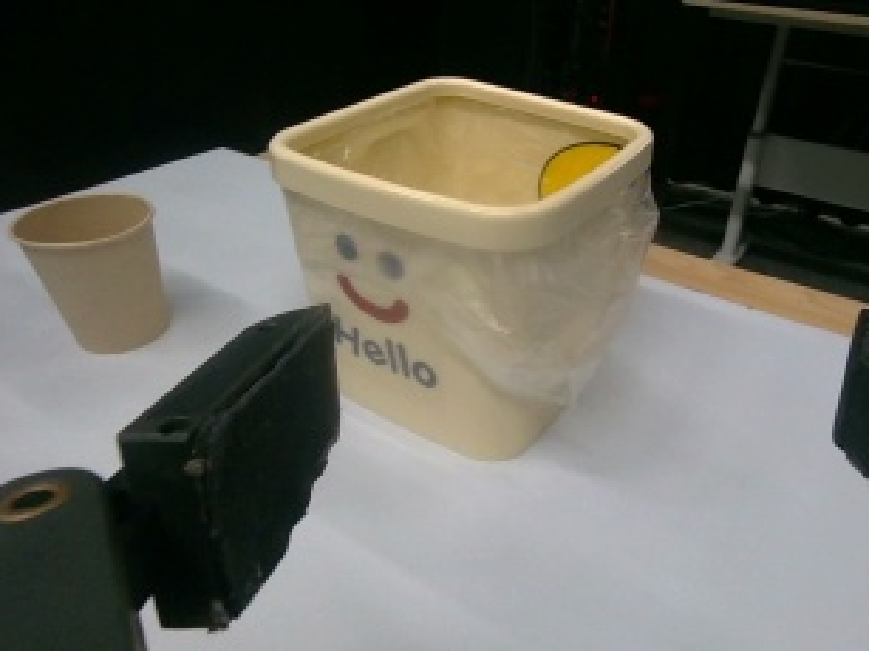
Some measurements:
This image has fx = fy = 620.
The distance from the tub at (457, 261) to the cup at (94, 270) is 9.2 in.
Of the cup at (94, 270) and the tub at (457, 261), the one sitting further away is the cup.
The physical length of the cup at (94, 270) comes to roughly 4.0 in.
